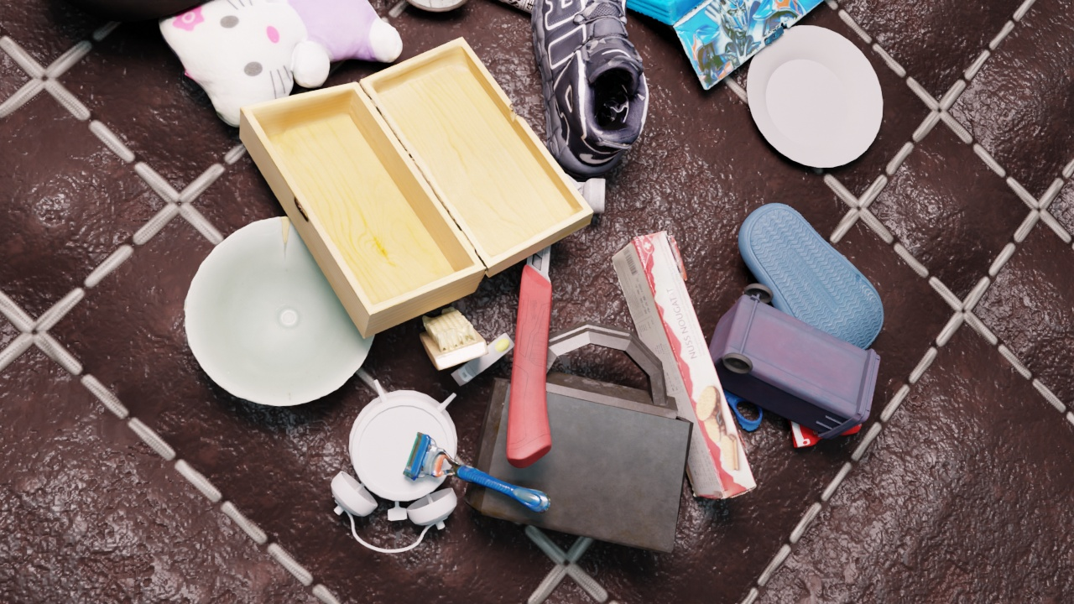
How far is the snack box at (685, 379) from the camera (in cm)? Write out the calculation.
Edge pixels: (638, 237), (726, 499)
Actual size across the view: about 28.6 cm
Size in pixels = sqrt((726 - 638)^2 + (499 - 237)^2) = 276 px
Focal length: about 770 px
Distance from the camera = focal length * actual size / size in pixels = 770 * 28.6 / 276 = 79.8 cm
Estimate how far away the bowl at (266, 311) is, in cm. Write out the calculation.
Edge pixels: (217, 244), (323, 396)
Actual size across the view: about 17.7 cm
Size in pixels = sqrt((323 - 217)^2 + (396 - 244)^2) = 185 px
Distance from the camera = focal length * actual size / size in pixels = 770 * 17.7 / 185 = 73.7 cm
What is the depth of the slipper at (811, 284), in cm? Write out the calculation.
Edge pixels: (743, 220), (873, 343)
Actual size across the view: about 19.7 cm
Size in pixels = sqrt((873 - 743)^2 + (343 - 220)^2) = 179 px
Distance from the camera = focal length * actual size / size in pixels = 770 * 19.7 / 179 = 84.7 cm
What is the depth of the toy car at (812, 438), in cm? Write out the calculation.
Edge pixels: (790, 423), (862, 426)
Actual size across the view: about 8.0 cm
Size in pixels = sqrt((862 - 790)^2 + (426 - 423)^2) = 72 px
Distance from the camera = focal length * actual size / size in pixels = 770 * 8.0 / 72 = 85.6 cm
